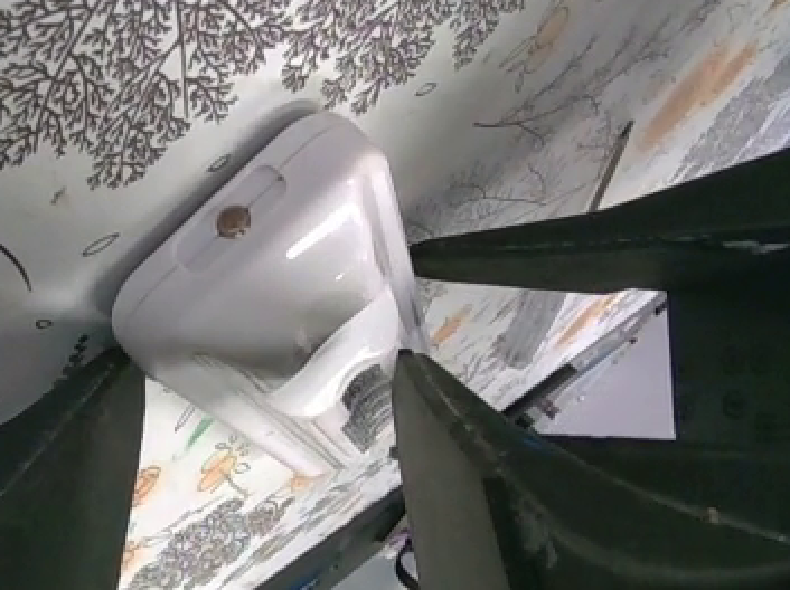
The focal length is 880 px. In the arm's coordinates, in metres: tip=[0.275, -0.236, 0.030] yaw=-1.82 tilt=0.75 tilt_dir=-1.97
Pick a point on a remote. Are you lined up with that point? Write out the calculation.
Remote: pixel (269, 278)
Spot straight below the gripper: (265, 368)
Error right in the picture ≈ 0.004 m
Error up in the picture ≈ 0.023 m
Picture right, in the arm's axes = (cos(yaw), sin(yaw)) = (cos(-1.82), sin(-1.82)) = (-0.247, -0.969)
Picture up, in the arm's axes = (-sin(yaw), cos(yaw)) = (0.969, -0.247)
Move = error right × picture right + error up × picture up = 0.004 × (-0.247, -0.969) + 0.023 × (0.969, -0.247) = (0.021, -0.010) m
Target = tip + move = (0.275, -0.236) + (0.021, -0.010) = (0.296, -0.246) m
Distance to move = √(0.021² + (-0.010)²) = 0.023 m
Lined up (within 0.02 m)? 0.023 ≥ 0.02, so no
